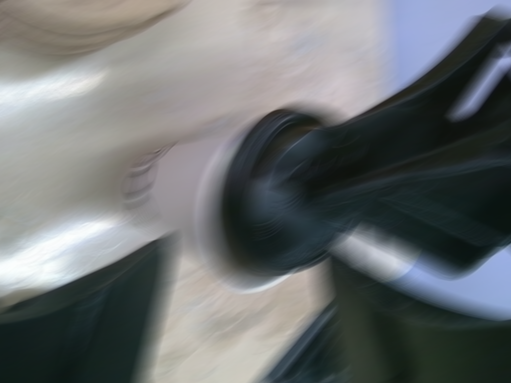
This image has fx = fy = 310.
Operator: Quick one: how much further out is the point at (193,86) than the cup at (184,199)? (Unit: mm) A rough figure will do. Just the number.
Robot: 99
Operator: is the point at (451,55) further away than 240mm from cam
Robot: no
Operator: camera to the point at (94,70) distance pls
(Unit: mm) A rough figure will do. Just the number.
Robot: 195
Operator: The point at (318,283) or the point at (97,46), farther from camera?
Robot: point at (318,283)
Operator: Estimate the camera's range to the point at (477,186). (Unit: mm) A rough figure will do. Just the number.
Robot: 131
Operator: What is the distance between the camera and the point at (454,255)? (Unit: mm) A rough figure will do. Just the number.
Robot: 149
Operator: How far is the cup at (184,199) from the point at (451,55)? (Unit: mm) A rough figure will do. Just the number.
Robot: 163
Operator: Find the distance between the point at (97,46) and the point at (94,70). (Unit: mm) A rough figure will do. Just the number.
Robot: 66
